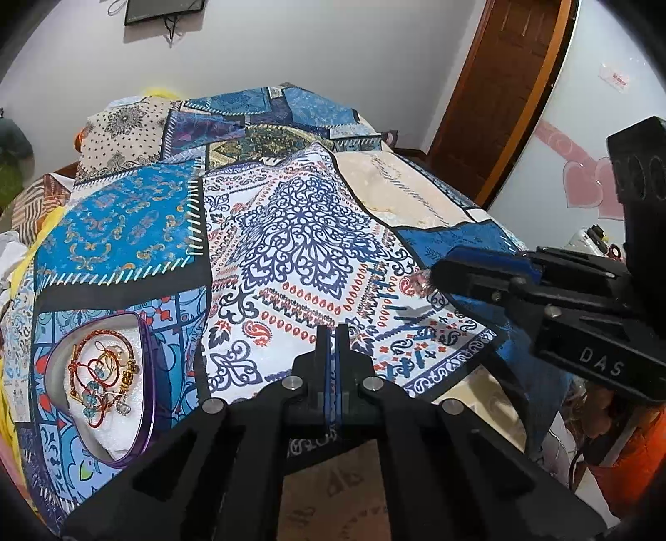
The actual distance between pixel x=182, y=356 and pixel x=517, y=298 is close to 7.8 inches.
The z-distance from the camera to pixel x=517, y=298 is 3.5 inches.
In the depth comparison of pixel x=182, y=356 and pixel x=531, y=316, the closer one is pixel x=531, y=316.
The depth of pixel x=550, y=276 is 4.3 inches.
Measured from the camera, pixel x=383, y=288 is 7.0 inches away.
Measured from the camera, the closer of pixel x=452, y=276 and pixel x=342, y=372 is pixel x=342, y=372.
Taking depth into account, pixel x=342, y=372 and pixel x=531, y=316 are 3.0 inches apart.
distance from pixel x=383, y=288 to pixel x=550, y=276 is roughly 4.5 inches
